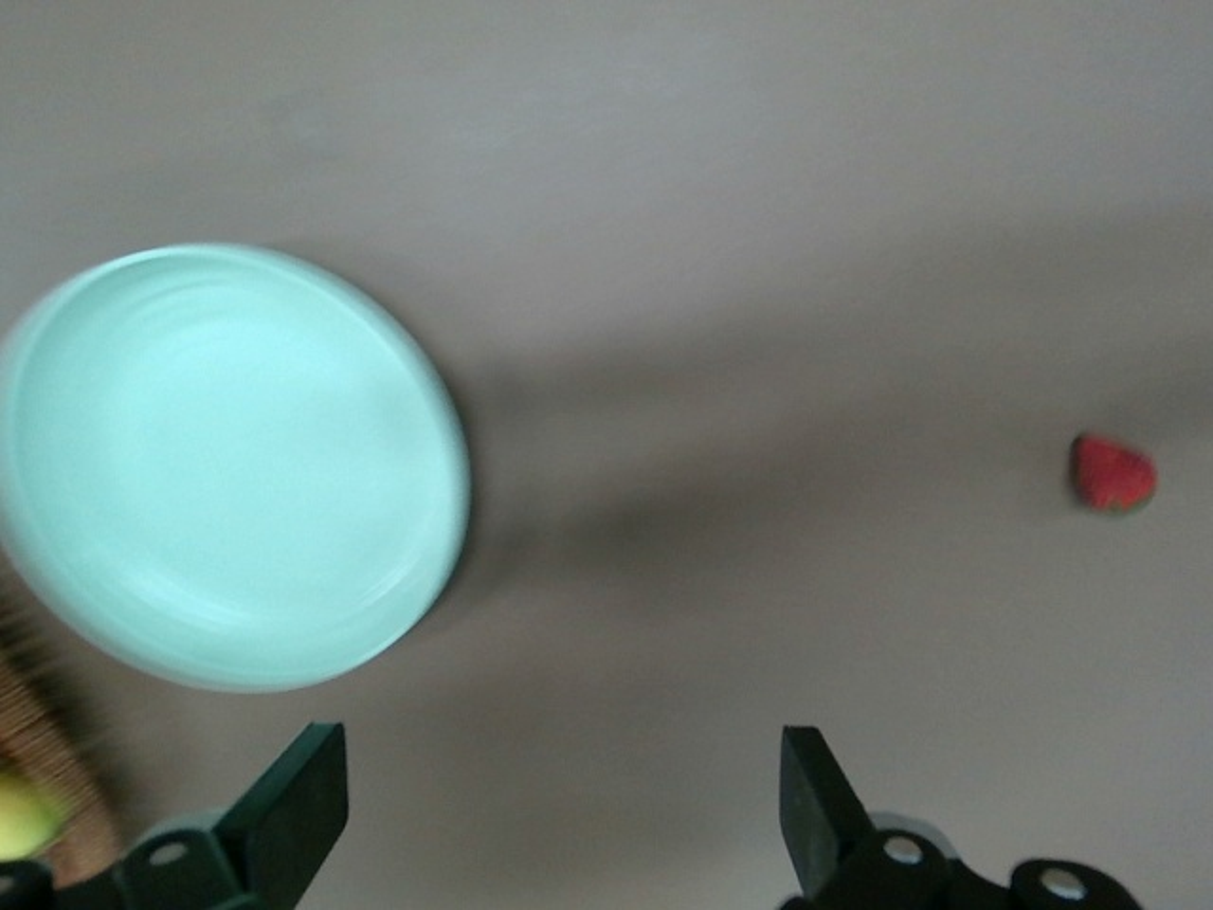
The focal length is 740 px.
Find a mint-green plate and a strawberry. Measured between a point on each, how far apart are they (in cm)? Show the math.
Mint-green plate: at (234, 454), depth ≈ 33.2 cm
Strawberry: at (1113, 478), depth ≈ 33.2 cm
Difference in the image plane ≈ 40.1 cm
Depth difference = 33.2 - 33.2 = 0.0 cm
Distance = √(difference in the image plane² + depth difference²) = √(40.1² + 0.0²) = 40.1 cm
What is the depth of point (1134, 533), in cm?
35.4
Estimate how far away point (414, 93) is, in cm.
29.7
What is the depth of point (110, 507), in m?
0.34
